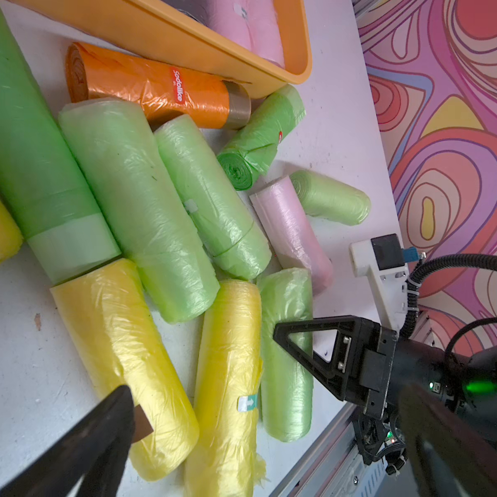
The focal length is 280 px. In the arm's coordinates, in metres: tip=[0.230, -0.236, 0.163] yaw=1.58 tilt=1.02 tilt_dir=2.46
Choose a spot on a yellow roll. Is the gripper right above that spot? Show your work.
Yellow roll: pixel (131, 353)
Spot straight below the gripper: (136, 367)
Error right in the picture ≈ -0.004 m
Error up in the picture ≈ 0.008 m
Picture right, in the arm's axes = (cos(yaw), sin(yaw)) = (cos(1.58), sin(1.58)) = (-0.009, 1.000)
Picture up, in the arm's axes = (-sin(yaw), cos(yaw)) = (-1.000, -0.009)
Move = error right * picture right + error up * picture up = -0.004 * (-0.009, 1.000) + 0.008 * (-1.000, -0.009) = (-0.008, -0.004) m
New position = tip + move = (0.230, -0.236) + (-0.008, -0.004) = (0.222, -0.240) m
Distance to move = sqrt((-0.008)^2 + (-0.004)^2) = 0.009 m
Lined up (within 0.02 m)? 0.009 < 0.02, so yes
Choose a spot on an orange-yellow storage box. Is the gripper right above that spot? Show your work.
Orange-yellow storage box: pixel (165, 38)
Spot straight below the gripper: (136, 367)
Error right in the picture ≈ -0.007 m, ignoring height (the point only appears right of the landing spot because of the viewpoint)
Error up in the picture ≈ 0.218 m
Picture right, in the arm's axes = (cos(yaw), sin(yaw)) = (cos(1.58), sin(1.58)) = (-0.009, 1.000)
Picture up, in the arm's axes = (-sin(yaw), cos(yaw)) = (-1.000, -0.009)
Move = error right * picture right + error up * picture up = -0.007 * (-0.009, 1.000) + 0.218 * (-1.000, -0.009) = (-0.218, -0.009) m
New position = tip + move = (0.230, -0.236) + (-0.218, -0.009) = (0.012, -0.245) m
Distance to move = sqrt((-0.218)^2 + (-0.009)^2) = 0.218 m
Lined up (within 0.02 m)? 0.218 >= 0.02, so no
